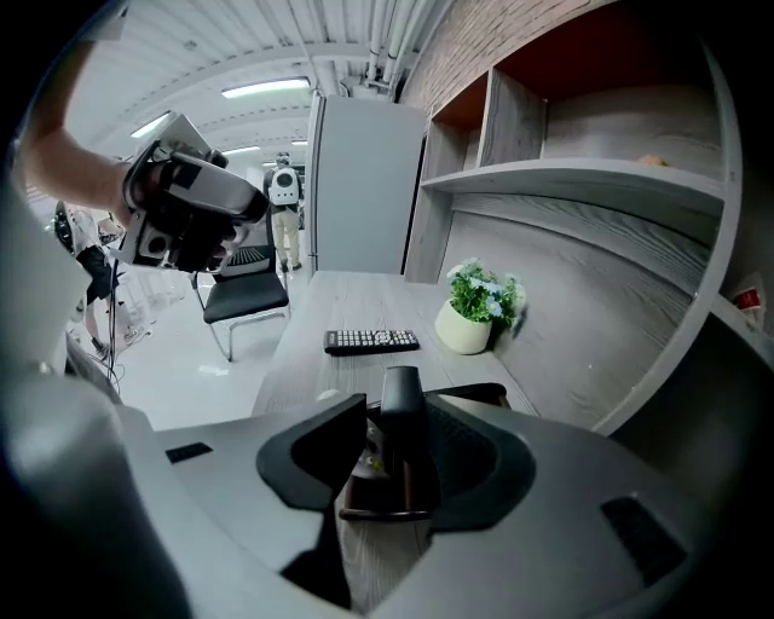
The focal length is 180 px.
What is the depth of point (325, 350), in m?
0.307
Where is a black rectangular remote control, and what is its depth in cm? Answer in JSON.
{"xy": [340, 342], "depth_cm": 32.0}
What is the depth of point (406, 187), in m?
0.832
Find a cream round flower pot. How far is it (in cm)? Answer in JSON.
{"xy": [466, 336], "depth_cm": 35.0}
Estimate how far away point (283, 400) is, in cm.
22.7
